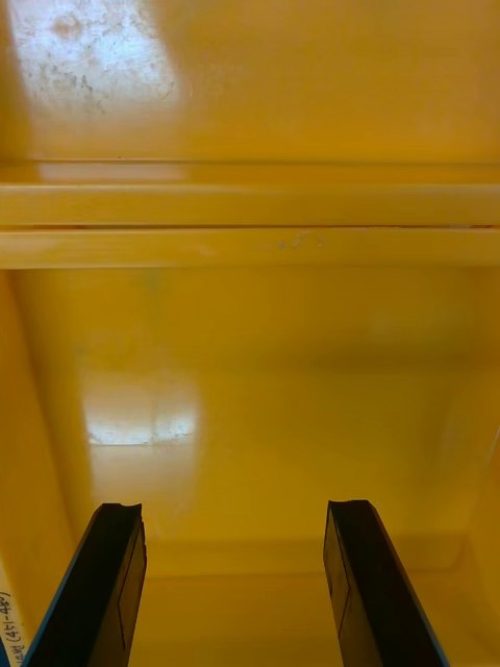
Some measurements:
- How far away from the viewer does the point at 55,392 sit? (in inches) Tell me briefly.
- The point at 55,392 lies at roughly 10.0 in from the camera.
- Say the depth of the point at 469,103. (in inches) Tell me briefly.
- Looking through the camera, the point at 469,103 is about 7.6 in away.
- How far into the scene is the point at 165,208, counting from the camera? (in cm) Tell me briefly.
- The distance between the lens and the point at 165,208 is 14.8 cm.
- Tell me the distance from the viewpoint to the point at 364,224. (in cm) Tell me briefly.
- The range from the camera to the point at 364,224 is 15.2 cm.
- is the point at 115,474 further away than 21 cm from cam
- Yes.
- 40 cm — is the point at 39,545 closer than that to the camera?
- Yes.
